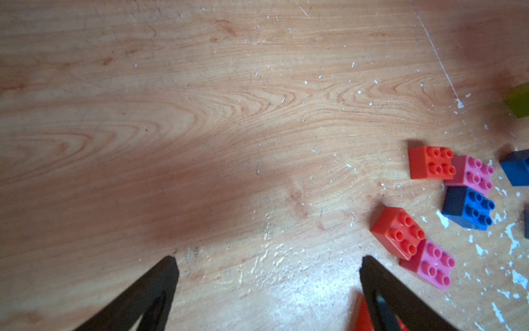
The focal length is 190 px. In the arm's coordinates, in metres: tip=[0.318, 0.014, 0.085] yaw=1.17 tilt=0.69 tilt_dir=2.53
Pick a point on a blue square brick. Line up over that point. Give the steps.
Blue square brick: at (467, 207)
Going straight down, the gripper lands at: (253, 239)
Error right in the image: about 0.214 m
Error up in the image: about 0.023 m
Image right, in the arm's axes = (cos(yaw), sin(yaw)) = (cos(1.17), sin(1.17)) = (0.390, 0.921)
Image up, in the arm's axes = (-sin(yaw), cos(yaw)) = (-0.921, 0.390)
Move = error right * image right + error up * image up = 0.214 * (0.390, 0.921) + 0.023 * (-0.921, 0.390) = (0.062, 0.206) m
Goal = tip + move = (0.318, 0.014) + (0.062, 0.206) = (0.380, 0.220) m
Distance to move = sqrt(0.062^2 + 0.206^2) = 0.215 m
Lined up already (within 0.02 m)? 0.215 >= 0.02, so no
